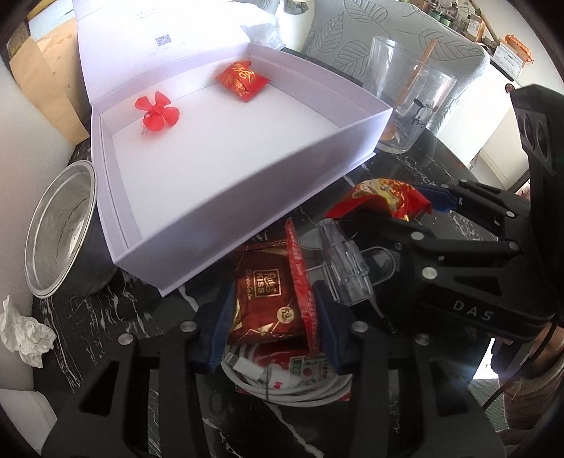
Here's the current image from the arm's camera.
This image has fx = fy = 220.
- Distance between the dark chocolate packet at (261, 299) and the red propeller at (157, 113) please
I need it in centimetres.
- about 20.5 cm
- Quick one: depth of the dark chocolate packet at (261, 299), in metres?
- about 0.108 m
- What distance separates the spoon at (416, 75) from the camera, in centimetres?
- about 11.0 cm
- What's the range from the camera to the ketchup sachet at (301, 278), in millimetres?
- about 100 mm
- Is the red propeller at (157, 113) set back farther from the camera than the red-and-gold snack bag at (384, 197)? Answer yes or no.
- yes
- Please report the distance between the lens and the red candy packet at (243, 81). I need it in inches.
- about 8.3 in
